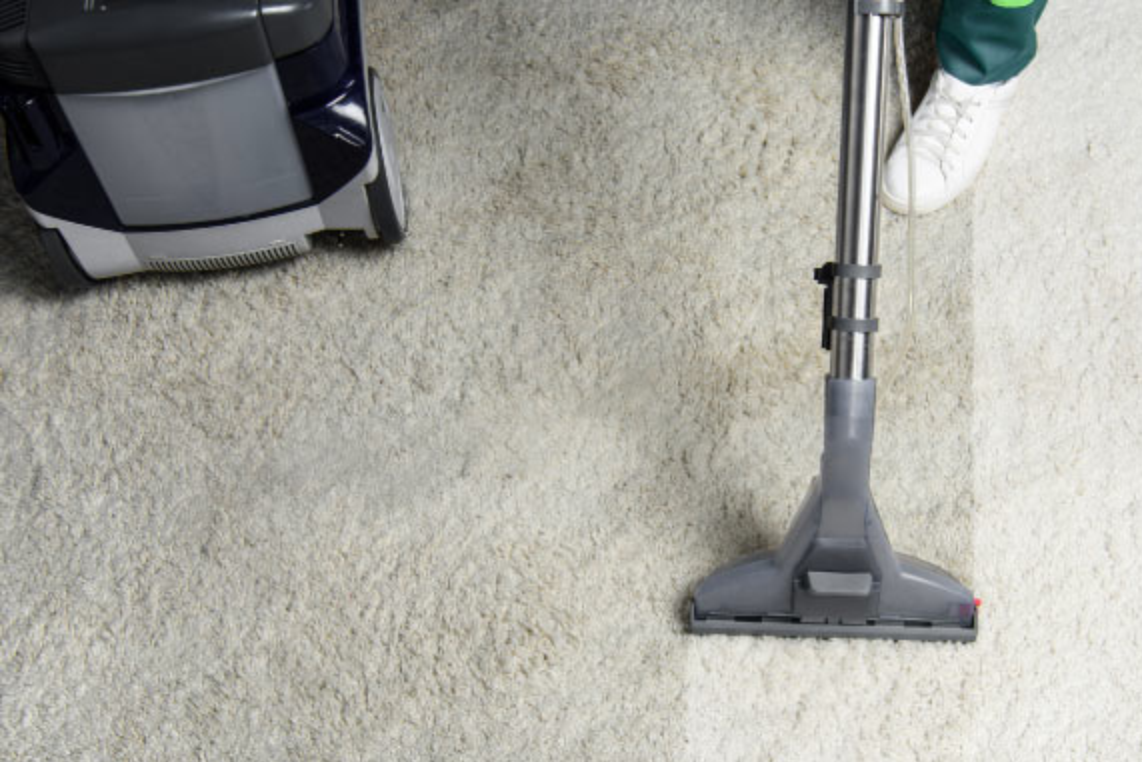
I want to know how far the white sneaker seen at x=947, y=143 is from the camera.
1832 millimetres
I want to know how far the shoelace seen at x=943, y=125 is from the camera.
1844 millimetres
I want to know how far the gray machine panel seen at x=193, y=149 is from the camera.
1633 millimetres
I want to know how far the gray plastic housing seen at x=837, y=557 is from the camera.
1520 millimetres
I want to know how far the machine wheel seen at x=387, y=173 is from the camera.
1733 millimetres
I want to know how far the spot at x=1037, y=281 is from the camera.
1785 millimetres
